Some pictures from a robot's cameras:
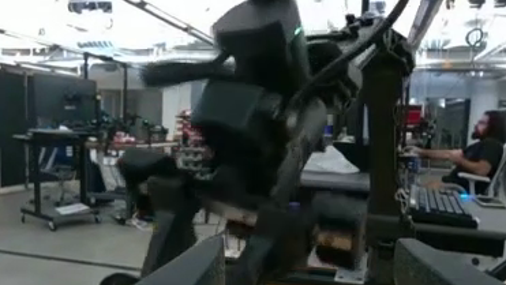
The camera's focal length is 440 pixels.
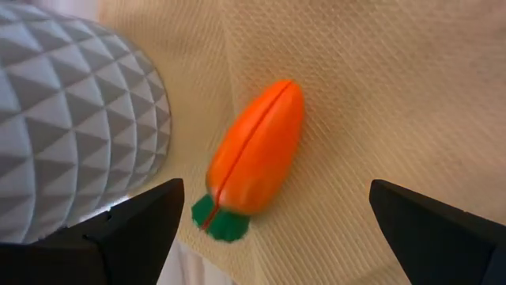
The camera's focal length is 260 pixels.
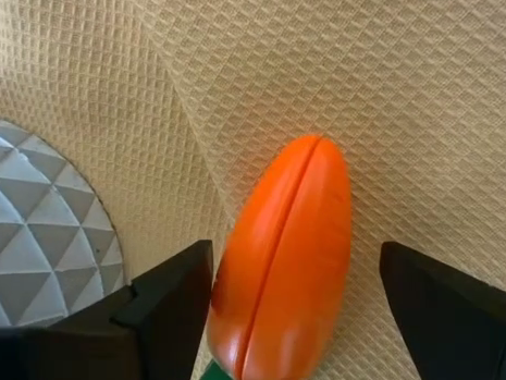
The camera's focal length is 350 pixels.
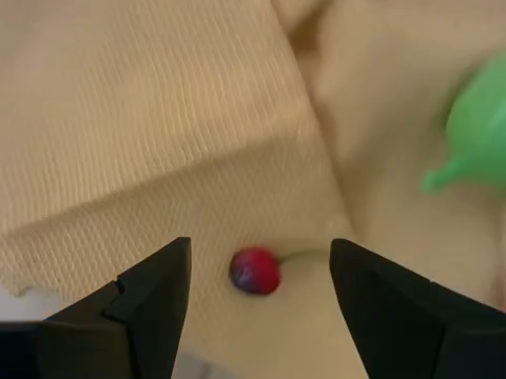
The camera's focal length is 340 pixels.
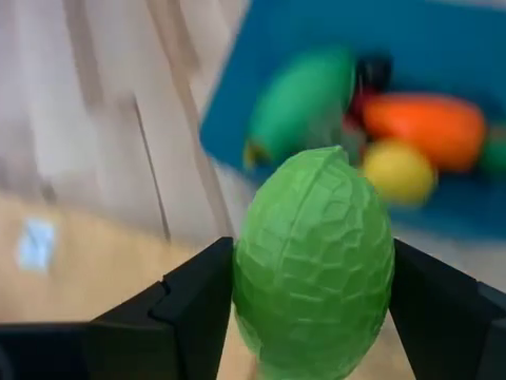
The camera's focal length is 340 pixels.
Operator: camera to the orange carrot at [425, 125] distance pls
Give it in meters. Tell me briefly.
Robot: 0.20 metres or so.
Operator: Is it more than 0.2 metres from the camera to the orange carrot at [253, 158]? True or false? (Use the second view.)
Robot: False
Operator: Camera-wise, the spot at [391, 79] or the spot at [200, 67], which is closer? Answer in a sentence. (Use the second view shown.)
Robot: I'd say the spot at [391, 79].
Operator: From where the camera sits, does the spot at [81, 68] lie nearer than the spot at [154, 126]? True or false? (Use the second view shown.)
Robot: True
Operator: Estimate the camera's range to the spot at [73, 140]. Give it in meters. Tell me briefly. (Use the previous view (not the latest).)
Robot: Roughly 0.17 metres from the viewpoint.
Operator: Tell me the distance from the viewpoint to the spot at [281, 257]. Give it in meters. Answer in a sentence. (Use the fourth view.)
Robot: It's about 0.18 metres away.
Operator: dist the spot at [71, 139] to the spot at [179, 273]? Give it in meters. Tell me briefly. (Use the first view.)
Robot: roughly 4.65 metres
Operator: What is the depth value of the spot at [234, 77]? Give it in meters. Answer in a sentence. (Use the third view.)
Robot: It's about 0.11 metres away.
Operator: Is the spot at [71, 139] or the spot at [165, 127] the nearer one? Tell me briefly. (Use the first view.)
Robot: The spot at [71, 139].
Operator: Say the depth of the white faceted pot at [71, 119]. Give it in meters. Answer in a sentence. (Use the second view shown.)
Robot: That's 0.11 metres.
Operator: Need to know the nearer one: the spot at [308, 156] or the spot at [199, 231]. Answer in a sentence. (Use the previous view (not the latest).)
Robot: The spot at [308, 156] is in front.
